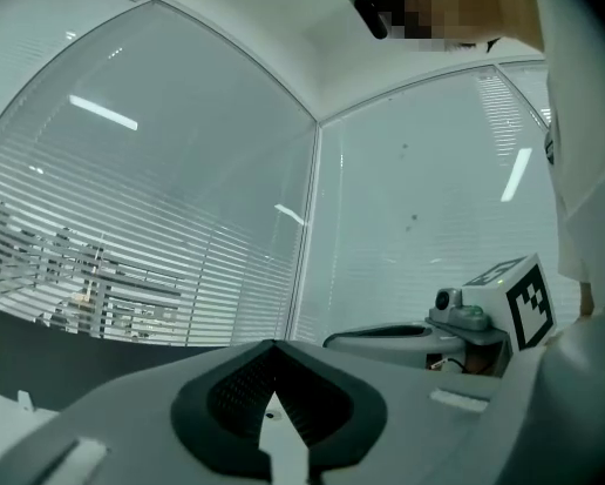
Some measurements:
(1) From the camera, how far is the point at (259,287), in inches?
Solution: The depth is 26.3in.
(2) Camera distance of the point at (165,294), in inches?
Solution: The camera is 15.3in from the point at (165,294).
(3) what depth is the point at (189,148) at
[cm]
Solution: Its depth is about 47.2cm.
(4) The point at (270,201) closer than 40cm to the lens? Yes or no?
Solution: no
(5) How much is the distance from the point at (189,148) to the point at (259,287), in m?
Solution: My estimate is 0.561m.
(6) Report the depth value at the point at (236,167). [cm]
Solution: Depth: 62.3cm.
